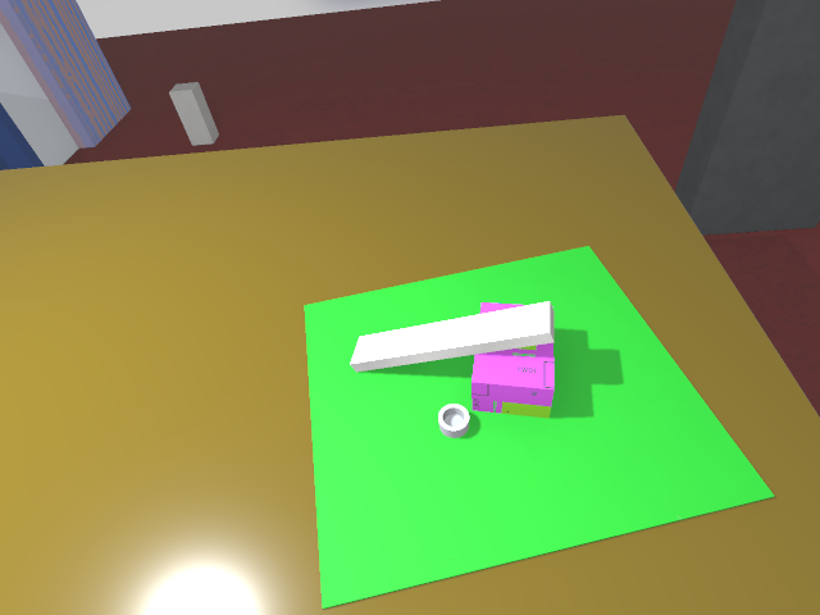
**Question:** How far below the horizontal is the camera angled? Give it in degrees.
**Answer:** 45°

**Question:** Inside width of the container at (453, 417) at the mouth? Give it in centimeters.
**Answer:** 2.1 cm

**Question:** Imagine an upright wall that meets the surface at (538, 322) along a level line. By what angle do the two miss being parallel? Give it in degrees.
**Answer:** 70°

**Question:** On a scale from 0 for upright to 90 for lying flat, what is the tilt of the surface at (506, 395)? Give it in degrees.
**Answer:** 0°

